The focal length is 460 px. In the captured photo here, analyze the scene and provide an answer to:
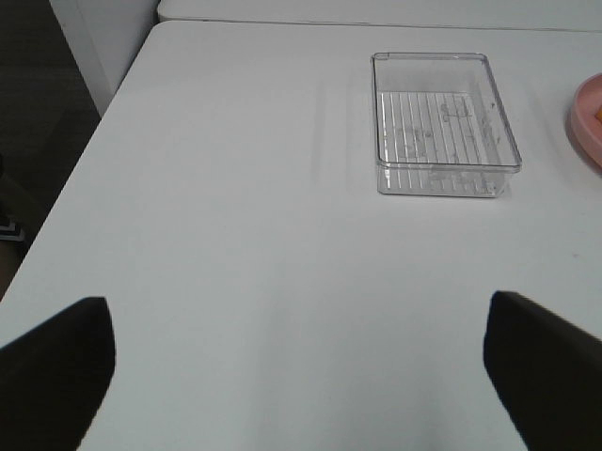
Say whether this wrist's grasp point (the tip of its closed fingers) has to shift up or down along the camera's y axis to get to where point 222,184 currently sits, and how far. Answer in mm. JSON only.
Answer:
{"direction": "up", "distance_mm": 52}

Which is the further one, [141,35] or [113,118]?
[141,35]

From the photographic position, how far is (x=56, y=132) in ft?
5.601

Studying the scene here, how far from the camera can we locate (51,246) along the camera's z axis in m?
0.437

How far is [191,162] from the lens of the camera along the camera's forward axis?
1.670 feet

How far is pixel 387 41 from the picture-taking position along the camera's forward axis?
2.166 ft

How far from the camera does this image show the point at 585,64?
2.023ft

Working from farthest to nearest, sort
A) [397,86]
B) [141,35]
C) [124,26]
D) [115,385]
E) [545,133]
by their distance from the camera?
1. [141,35]
2. [124,26]
3. [397,86]
4. [545,133]
5. [115,385]

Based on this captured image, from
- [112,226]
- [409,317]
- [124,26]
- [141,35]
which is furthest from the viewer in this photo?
[141,35]

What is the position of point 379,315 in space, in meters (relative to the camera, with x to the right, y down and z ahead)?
(0.067, 0.093, 0.388)

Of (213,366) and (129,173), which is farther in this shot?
(129,173)

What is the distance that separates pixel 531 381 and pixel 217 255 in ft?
1.152

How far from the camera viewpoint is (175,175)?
1.629ft

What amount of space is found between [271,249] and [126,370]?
0.155 meters

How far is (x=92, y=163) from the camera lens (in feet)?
1.668

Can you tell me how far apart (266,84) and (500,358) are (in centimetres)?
53.1

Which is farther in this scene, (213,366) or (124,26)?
(124,26)

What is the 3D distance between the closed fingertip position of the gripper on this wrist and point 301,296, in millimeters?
284

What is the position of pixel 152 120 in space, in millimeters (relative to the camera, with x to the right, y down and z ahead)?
(-174, -100, 556)

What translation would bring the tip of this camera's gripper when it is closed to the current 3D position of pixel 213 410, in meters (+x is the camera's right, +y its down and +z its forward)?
(-0.063, 0.119, 0.220)

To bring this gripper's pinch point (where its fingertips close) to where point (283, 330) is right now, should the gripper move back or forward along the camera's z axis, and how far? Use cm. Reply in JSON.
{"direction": "forward", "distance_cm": 26.0}

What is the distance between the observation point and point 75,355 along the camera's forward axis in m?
0.101

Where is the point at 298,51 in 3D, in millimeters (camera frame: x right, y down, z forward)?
(-1, -214, 649)

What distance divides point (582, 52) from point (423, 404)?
0.546 metres

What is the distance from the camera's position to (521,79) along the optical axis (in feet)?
1.966

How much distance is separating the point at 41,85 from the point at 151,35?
1.478m

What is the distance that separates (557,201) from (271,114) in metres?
0.324
